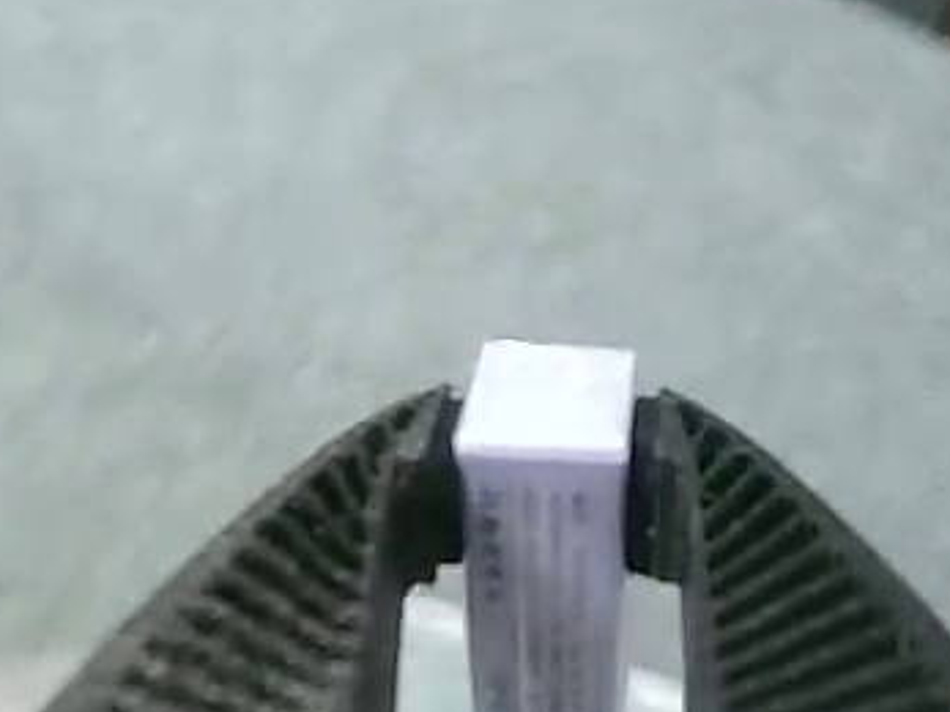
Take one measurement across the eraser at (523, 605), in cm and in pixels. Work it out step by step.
Actual span ≈ 1.7 cm
Edge pixels: (466, 603), (622, 609)
Span in pixels = √((622 − 466)² + (609 − 603)²) = 156 px
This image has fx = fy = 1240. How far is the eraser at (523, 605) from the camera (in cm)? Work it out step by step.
Depth = focal length × actual span ÷ span in pixels = 1240 × 1.7 ÷ 156 = 13.5 cm
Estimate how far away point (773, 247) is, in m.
0.43
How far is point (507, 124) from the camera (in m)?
0.46
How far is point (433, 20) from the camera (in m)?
0.49
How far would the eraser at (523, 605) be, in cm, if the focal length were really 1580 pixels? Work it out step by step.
Depth = focal length × actual span ÷ span in pixels = 1580 × 1.7 ÷ 156 = 17.2 cm
